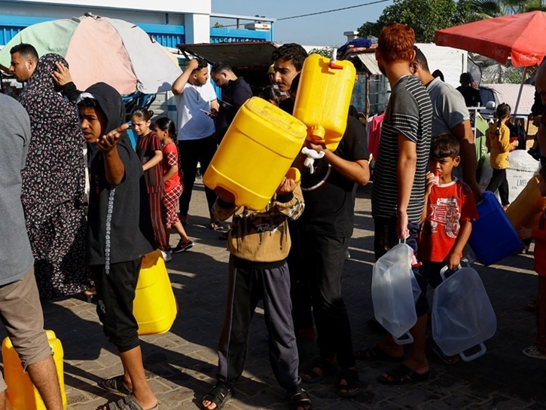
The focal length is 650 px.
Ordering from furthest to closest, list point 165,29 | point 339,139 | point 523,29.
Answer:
1. point 165,29
2. point 523,29
3. point 339,139

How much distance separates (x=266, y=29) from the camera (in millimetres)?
20352

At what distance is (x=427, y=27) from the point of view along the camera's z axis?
3294 cm

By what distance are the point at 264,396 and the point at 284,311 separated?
66cm

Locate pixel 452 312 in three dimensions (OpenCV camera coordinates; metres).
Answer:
(1.21, 0.72, 4.31)

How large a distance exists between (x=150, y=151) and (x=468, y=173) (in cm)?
339

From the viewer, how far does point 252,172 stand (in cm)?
318

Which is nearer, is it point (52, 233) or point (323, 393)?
point (323, 393)

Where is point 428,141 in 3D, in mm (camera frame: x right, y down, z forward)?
(982, -403, 4071)

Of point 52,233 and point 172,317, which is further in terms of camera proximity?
point 52,233

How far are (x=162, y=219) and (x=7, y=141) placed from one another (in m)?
3.85

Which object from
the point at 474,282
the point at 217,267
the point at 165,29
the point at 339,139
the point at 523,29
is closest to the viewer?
the point at 339,139

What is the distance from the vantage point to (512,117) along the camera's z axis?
39.4 feet

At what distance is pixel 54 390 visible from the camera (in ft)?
11.4

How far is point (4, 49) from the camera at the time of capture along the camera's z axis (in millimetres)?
9630

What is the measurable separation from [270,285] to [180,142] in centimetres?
539

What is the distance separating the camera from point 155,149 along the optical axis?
22.1 feet

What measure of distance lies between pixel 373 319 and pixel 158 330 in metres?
1.90

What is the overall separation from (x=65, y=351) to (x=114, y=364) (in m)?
0.50

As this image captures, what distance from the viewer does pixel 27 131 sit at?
11.0 feet

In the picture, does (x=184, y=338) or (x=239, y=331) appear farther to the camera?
(x=184, y=338)

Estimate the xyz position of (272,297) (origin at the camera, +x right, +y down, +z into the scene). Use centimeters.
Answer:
(0, 53, 371)

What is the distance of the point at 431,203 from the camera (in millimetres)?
4408
